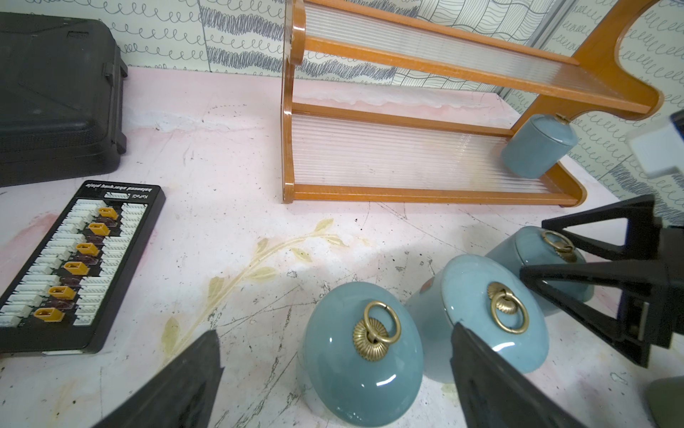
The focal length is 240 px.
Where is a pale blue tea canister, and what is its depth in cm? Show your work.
Position in the image: (359, 355)
Opposite edges: (302, 341), (422, 367)
Apparent size = √((422 - 302)² + (367 - 341)²) = 123 px
Real size ≈ 7.4 cm
Distance = focal length × real size / apparent size = 240 × 7.4 / 123 = 14.4 cm
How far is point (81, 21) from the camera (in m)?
0.32
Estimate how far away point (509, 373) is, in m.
0.07
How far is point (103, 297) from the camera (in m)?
0.18
